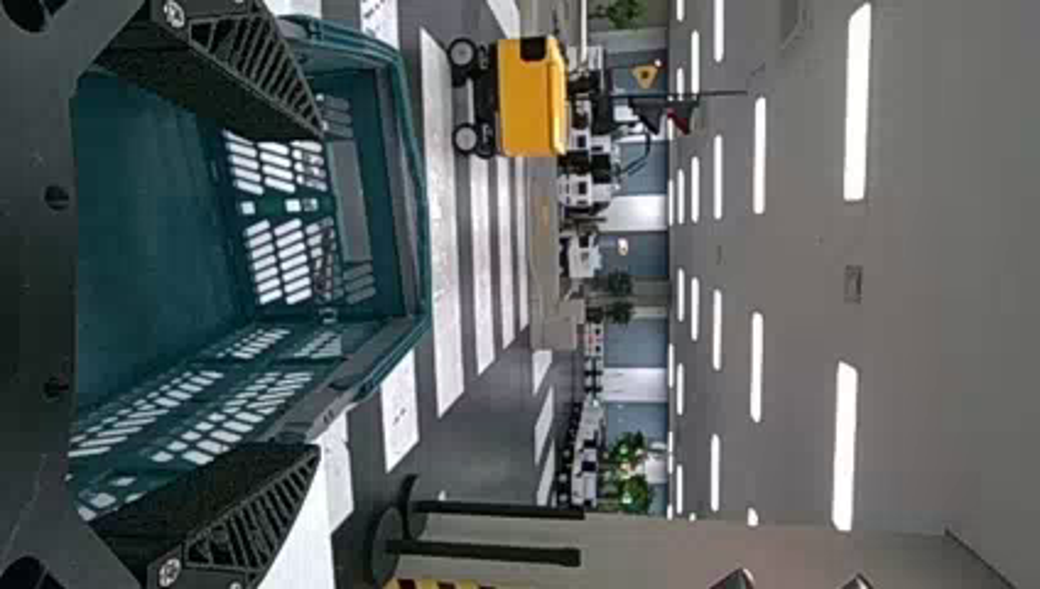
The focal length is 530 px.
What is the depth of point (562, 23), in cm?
818.1
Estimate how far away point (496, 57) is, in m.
3.397
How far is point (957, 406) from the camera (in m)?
2.567
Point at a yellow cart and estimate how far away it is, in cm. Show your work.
Position in the image: (513, 67)
Edges: (507, 41), (511, 156)
Apparent span = √((511 − 507)² + (156 − 41)²) = 115 px
Real span ≈ 70.6 cm
Distance from the camera = focal length × real span / apparent span = 530 × 70.6 / 115 = 325.4 cm
